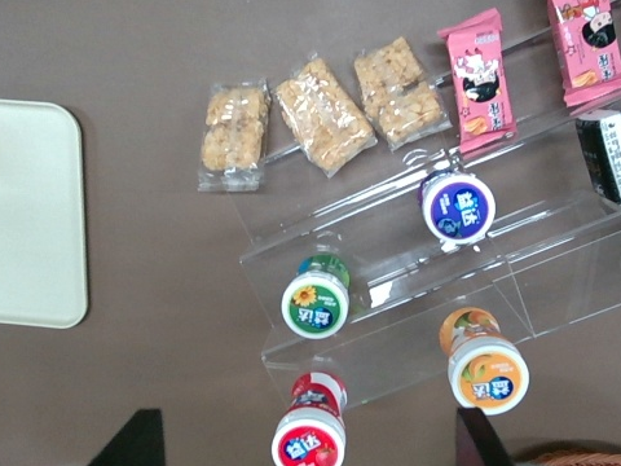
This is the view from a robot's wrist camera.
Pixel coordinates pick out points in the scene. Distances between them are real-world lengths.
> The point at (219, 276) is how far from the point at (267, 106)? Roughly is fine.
20 centimeters
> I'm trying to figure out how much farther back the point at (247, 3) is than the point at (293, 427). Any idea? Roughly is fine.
17 centimeters
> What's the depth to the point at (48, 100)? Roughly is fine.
58 centimeters
